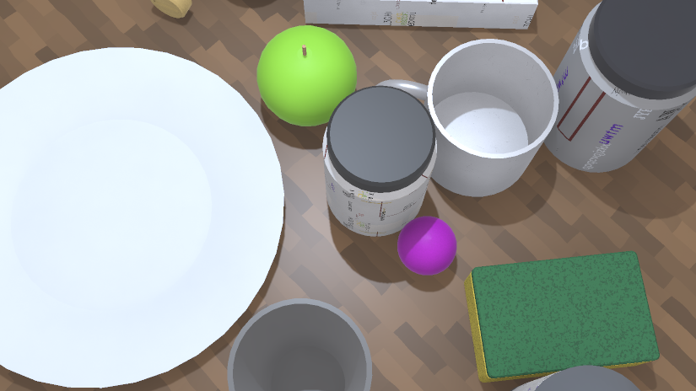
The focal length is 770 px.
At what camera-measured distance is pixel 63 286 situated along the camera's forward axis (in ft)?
1.724

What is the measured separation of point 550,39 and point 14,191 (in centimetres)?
40.8

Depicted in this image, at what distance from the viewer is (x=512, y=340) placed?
48.1 centimetres

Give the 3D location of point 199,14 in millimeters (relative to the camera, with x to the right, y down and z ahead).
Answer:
(-114, -139, 595)

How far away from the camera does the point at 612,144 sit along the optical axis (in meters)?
0.500

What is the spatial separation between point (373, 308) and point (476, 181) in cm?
11.1

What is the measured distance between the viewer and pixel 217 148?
0.551 metres

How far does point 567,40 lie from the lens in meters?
0.589

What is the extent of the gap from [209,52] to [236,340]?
0.831ft

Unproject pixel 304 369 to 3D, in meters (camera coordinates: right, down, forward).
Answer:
(-0.029, 0.115, 0.509)

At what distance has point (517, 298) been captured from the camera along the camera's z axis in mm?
489

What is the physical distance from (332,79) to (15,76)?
246 mm

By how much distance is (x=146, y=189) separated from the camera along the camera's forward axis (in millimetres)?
547

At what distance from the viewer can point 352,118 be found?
0.452 metres

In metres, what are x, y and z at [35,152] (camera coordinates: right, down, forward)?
(-0.223, -0.030, 0.555)

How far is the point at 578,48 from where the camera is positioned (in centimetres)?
46.3

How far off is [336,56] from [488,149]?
0.130 meters

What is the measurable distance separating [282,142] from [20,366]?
0.753ft
